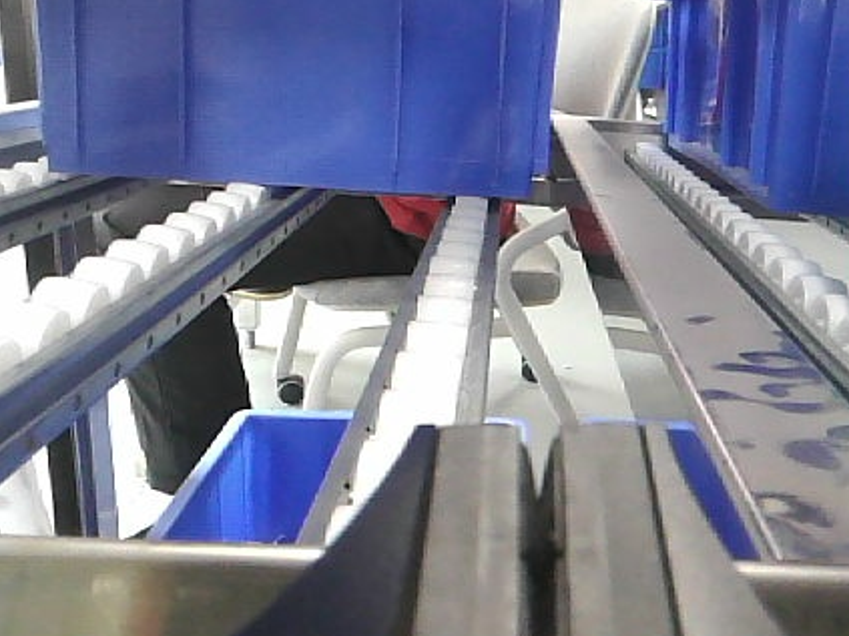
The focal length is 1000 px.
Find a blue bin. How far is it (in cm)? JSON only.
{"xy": [255, 47], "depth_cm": 62.9}
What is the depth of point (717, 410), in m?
0.308
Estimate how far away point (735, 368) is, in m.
0.350
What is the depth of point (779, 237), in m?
0.582
